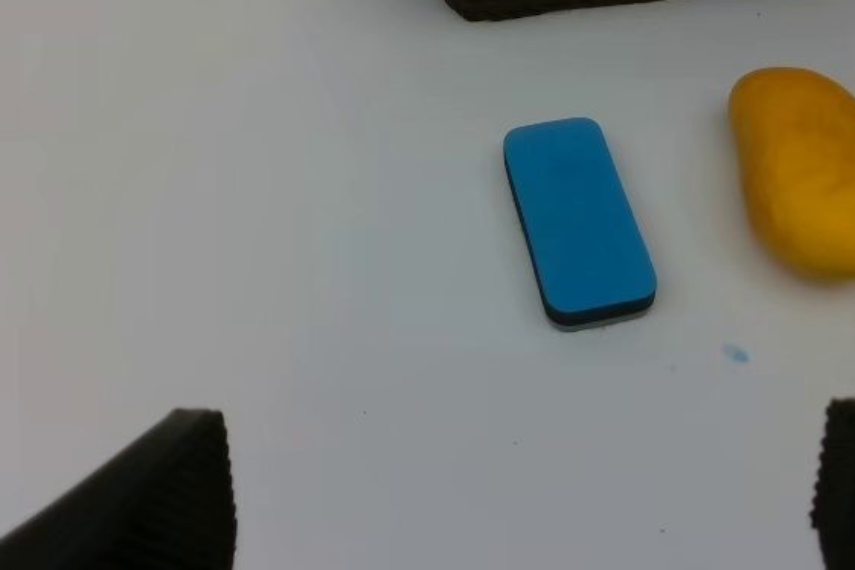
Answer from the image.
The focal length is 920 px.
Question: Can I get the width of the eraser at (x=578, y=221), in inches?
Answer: 2.0

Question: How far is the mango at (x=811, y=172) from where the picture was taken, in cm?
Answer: 38.7

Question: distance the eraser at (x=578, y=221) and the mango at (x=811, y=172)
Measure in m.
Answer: 0.100

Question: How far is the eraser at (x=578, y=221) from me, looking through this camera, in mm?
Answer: 416

